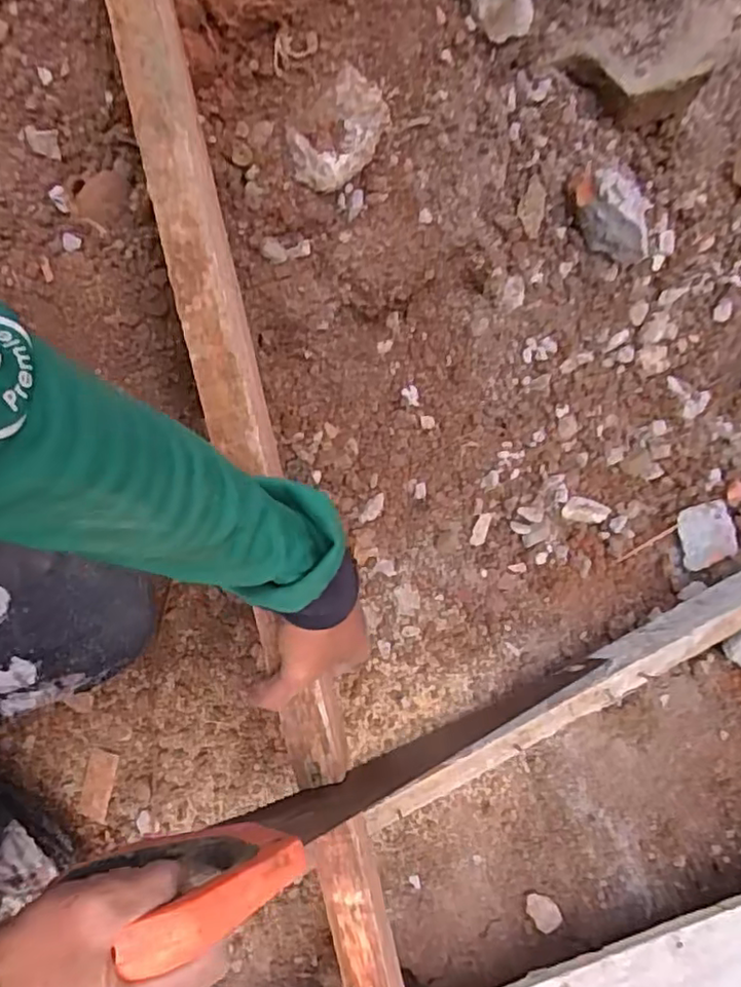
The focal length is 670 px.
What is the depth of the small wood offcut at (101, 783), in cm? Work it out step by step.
Endpoints: (106, 751), (90, 822)
Physical size ≈ 7.0 cm
Apparent size = √((106 - 90)² + (822 - 751)²) = 73 px
Distance from the camera = focal length × physical size / apparent size = 670 × 7.0 / 73 = 64.2 cm
